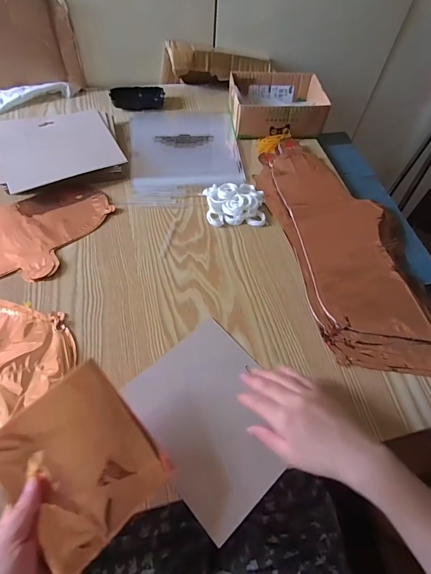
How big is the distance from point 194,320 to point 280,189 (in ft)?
1.003

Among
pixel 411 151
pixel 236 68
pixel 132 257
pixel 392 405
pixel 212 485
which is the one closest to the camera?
pixel 212 485

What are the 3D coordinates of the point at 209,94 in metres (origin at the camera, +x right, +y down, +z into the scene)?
(-0.014, -0.455, 0.803)

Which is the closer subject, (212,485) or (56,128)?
(212,485)

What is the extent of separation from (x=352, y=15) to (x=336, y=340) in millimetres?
775

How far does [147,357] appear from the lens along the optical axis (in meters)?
0.454

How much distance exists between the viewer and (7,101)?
710 millimetres

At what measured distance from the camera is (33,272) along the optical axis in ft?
1.654

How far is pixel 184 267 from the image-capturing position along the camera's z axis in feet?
1.739

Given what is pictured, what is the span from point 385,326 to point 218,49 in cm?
69.6

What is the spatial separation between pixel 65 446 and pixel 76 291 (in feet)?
0.748

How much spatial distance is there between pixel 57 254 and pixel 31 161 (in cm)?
19.8

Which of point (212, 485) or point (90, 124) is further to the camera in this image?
point (90, 124)

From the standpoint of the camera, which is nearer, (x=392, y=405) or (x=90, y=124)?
(x=392, y=405)

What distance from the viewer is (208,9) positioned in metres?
0.709

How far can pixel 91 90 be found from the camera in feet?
2.505

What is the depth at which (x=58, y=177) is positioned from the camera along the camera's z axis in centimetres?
60.1

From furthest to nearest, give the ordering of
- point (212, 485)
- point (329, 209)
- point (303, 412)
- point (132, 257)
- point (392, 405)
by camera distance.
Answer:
point (329, 209)
point (132, 257)
point (392, 405)
point (212, 485)
point (303, 412)

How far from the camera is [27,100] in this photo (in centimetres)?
72.4

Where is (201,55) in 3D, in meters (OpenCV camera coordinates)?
(-0.030, -0.502, 0.735)

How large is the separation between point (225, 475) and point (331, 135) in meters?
0.698

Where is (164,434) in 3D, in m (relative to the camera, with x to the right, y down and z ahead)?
(-0.057, 0.165, 0.398)

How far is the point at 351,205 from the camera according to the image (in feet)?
2.032
